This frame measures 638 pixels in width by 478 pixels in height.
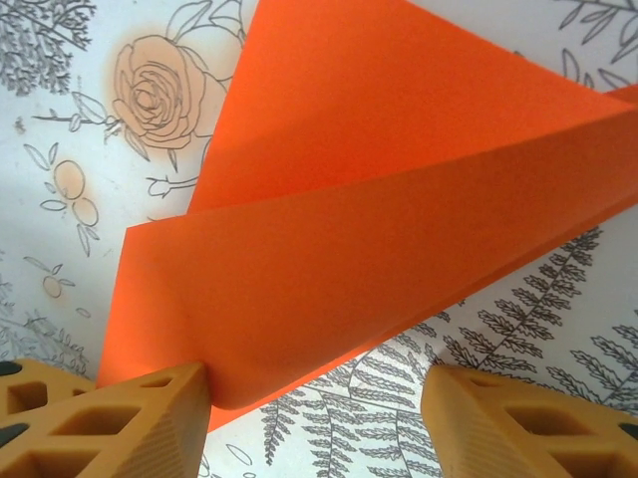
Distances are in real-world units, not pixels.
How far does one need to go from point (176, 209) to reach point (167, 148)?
16 millimetres

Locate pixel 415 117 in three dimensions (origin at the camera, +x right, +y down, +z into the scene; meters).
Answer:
(0.017, -0.022, 0.070)

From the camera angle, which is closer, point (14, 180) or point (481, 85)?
point (481, 85)

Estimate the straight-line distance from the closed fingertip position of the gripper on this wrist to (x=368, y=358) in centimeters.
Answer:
1.2

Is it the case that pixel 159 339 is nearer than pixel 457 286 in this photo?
No

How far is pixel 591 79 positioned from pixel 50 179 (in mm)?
136

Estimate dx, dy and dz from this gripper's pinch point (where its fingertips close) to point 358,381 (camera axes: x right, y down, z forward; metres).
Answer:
(0.009, 0.002, 0.005)

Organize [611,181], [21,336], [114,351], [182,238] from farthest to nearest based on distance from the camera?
[21,336], [114,351], [182,238], [611,181]

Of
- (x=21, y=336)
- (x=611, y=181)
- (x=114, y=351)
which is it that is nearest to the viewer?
(x=611, y=181)

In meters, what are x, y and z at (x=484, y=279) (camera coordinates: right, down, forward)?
(0.033, 0.008, 0.078)

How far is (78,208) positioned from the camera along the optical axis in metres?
0.116

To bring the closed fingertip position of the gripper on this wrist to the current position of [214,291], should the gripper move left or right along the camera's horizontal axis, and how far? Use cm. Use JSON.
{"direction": "left", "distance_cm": 2.5}

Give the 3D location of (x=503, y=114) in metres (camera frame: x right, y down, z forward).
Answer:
(0.031, -0.021, 0.065)

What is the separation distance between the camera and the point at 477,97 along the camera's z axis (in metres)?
0.066

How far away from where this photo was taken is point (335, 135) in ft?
0.250

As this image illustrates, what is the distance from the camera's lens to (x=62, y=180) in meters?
0.115

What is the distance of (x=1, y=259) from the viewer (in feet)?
0.453

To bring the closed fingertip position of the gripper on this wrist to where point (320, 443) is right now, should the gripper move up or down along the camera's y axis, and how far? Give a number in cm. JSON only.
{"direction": "down", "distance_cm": 2.3}

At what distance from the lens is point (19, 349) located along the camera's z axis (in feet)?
0.500

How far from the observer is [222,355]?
9.4 cm

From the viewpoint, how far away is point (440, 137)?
2.74 inches

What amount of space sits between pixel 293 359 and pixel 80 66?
91 millimetres

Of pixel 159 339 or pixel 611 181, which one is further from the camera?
pixel 159 339

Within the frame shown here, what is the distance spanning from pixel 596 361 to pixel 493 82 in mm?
57

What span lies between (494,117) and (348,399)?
75 millimetres

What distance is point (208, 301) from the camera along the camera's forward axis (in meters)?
0.091

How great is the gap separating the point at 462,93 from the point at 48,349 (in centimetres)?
16.2
